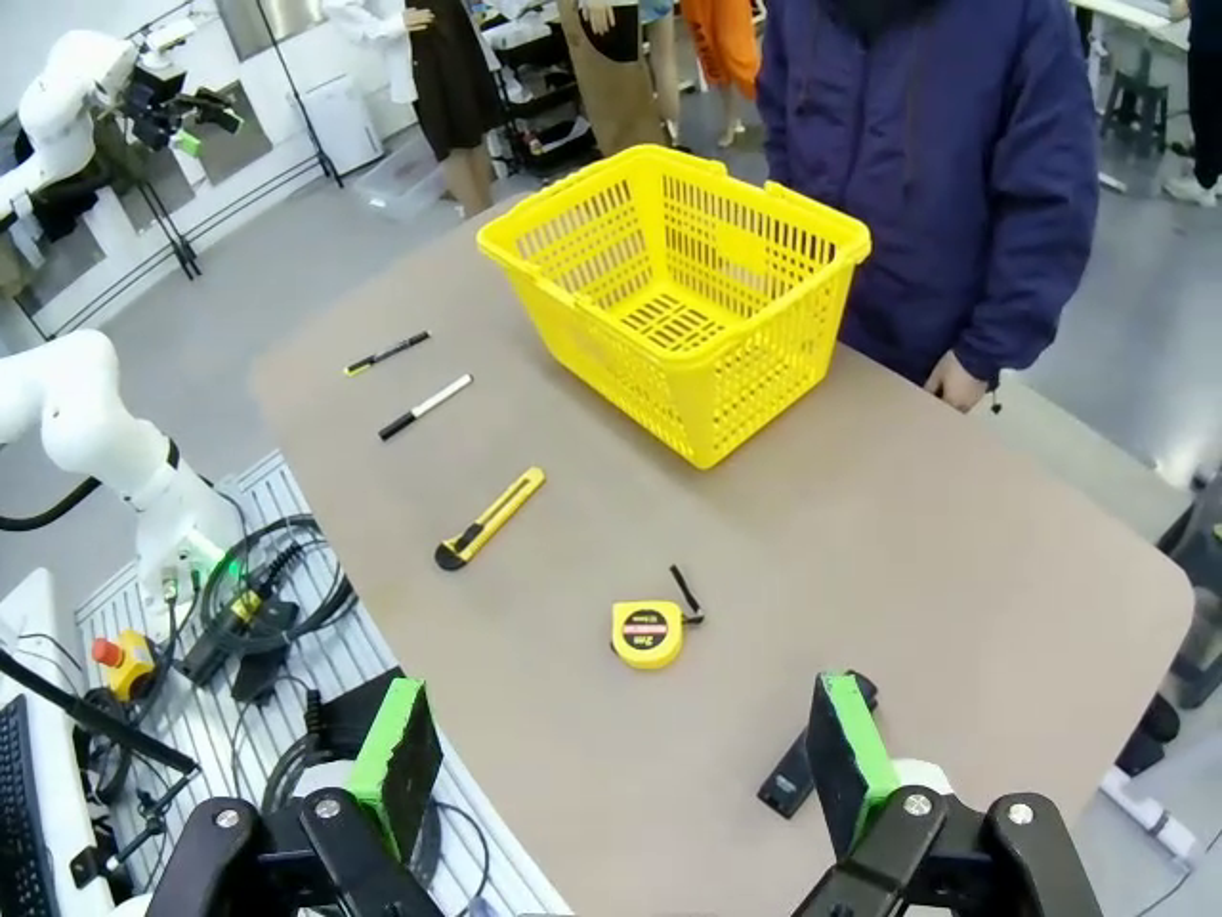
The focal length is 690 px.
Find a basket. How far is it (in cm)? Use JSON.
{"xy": [684, 285], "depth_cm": 86.2}
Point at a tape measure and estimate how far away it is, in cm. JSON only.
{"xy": [646, 629], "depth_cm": 57.5}
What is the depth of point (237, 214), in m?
3.679
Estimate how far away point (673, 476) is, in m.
0.697
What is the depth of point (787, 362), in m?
0.635
